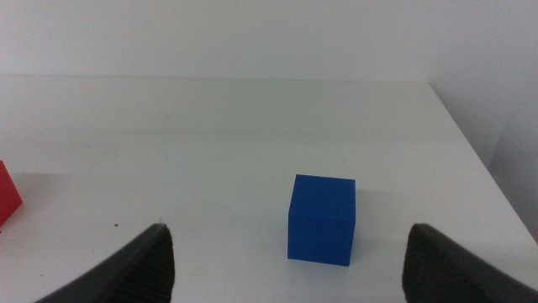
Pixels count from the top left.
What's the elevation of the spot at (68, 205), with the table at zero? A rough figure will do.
approximately 0 mm
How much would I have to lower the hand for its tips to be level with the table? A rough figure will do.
approximately 157 mm
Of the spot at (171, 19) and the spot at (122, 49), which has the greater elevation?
the spot at (171, 19)
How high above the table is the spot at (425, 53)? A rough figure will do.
approximately 49 mm
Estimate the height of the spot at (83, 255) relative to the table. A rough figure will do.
approximately 0 mm
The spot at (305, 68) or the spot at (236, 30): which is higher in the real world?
the spot at (236, 30)
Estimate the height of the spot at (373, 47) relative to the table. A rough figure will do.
approximately 56 mm
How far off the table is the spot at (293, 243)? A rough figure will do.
approximately 23 mm
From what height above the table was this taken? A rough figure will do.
approximately 248 mm
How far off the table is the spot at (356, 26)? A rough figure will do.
approximately 88 mm
